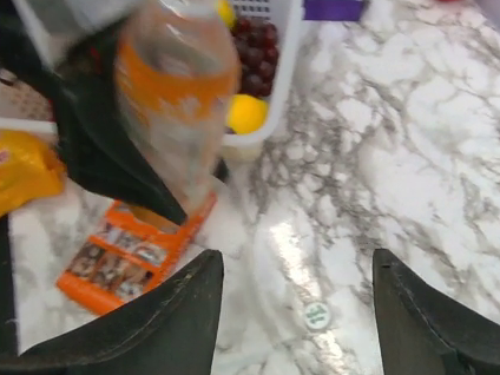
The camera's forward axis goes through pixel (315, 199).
Starting at the gripper's fingertips, how far do you go along each camera axis (x forward, y left, z up) to get to the orange bottle? Answer in cm as x, y, z.
[9.2, 6.6, 7.6]
